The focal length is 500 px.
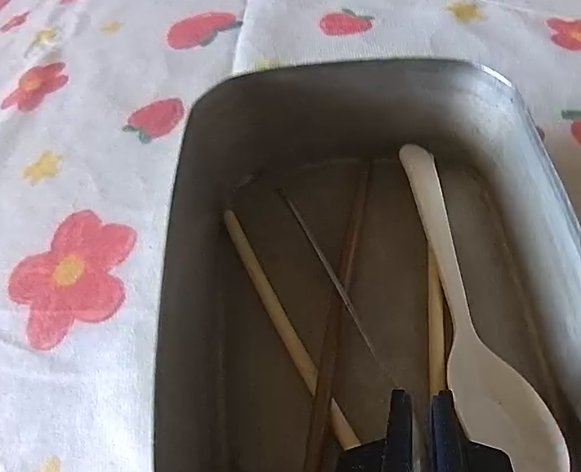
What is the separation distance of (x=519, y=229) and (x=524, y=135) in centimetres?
3.9

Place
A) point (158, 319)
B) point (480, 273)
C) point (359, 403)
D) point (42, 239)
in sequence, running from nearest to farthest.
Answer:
point (158, 319)
point (359, 403)
point (480, 273)
point (42, 239)

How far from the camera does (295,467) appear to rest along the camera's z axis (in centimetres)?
15.1

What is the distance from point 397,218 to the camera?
20.4 centimetres

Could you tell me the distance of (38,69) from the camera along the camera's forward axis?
13.23 inches

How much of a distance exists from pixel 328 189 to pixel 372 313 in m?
0.063

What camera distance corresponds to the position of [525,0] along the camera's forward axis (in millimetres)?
322

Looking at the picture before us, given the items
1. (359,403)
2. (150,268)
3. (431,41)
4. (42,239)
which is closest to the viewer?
(359,403)

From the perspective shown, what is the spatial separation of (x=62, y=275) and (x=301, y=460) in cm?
13.6

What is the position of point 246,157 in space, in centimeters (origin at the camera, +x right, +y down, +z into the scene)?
(-2.0, -3.4, 21.5)

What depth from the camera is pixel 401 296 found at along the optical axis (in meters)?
0.182

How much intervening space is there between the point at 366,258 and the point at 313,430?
0.232 feet

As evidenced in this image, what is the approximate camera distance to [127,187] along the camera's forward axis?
0.240m

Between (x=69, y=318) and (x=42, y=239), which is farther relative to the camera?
(x=42, y=239)

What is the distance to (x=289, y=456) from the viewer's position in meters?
0.153

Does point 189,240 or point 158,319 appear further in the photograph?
point 189,240

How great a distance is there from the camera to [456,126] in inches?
7.98

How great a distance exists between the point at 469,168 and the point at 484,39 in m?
0.128

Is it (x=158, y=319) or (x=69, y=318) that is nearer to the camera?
(x=158, y=319)

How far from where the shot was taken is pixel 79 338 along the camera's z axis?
192 millimetres

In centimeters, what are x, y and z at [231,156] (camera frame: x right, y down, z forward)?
(-2.5, -3.3, 20.8)

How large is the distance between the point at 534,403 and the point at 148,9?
1.244 ft

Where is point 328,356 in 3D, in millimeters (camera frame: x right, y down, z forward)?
(13, 42, 172)
